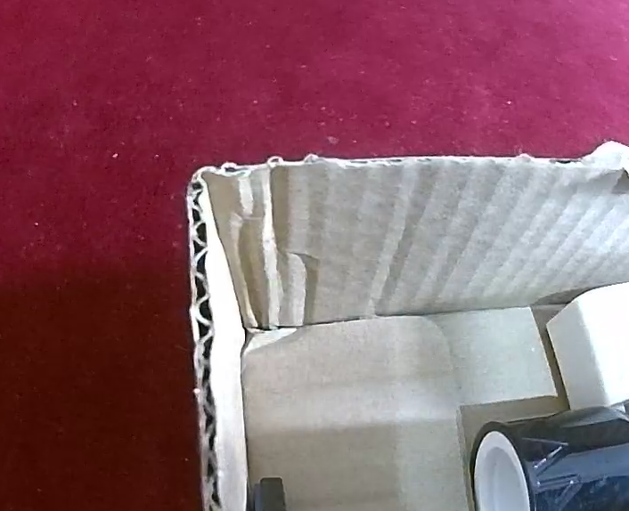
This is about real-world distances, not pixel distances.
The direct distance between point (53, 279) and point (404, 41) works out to 0.16 metres.
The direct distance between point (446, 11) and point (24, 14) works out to 0.19 metres.
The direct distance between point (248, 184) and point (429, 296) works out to 0.07 metres.
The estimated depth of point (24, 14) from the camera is 0.22 metres.
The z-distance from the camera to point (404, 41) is 0.21 metres.
